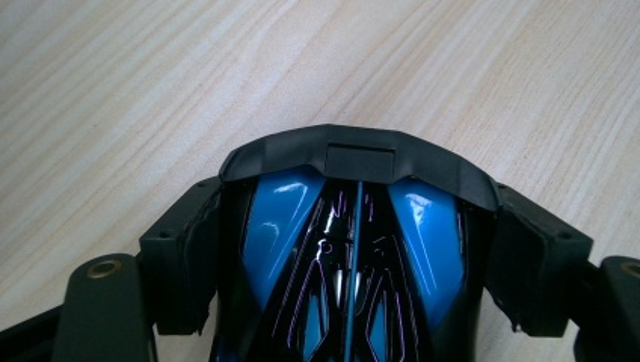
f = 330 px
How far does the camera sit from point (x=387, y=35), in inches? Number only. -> 5.4
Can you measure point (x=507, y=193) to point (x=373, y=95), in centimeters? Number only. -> 6.4
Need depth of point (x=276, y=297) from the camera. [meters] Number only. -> 0.075
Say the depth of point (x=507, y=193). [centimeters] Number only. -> 8.2
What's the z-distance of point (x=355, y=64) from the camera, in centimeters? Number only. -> 13.1
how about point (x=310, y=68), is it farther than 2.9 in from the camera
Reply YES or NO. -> YES.
